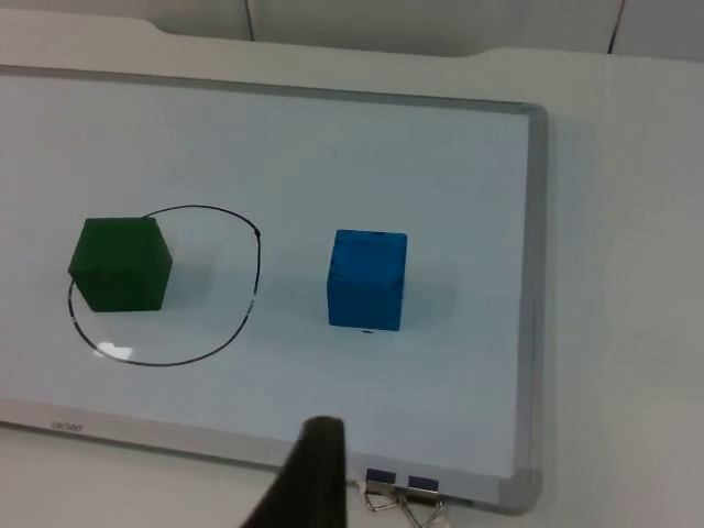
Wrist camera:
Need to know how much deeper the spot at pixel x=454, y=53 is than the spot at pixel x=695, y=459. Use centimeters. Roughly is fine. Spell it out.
thirty-three centimetres
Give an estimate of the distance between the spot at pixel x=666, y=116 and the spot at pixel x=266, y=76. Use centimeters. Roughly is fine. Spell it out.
thirty-nine centimetres
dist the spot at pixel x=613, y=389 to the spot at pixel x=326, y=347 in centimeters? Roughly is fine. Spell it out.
nineteen centimetres
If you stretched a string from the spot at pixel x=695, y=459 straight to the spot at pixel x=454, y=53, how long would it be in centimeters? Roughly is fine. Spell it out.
fifty centimetres
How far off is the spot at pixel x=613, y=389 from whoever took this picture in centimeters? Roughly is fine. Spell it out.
forty-four centimetres
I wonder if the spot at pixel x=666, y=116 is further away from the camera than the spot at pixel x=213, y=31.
no
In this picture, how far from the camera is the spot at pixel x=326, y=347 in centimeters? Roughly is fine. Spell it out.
forty-six centimetres
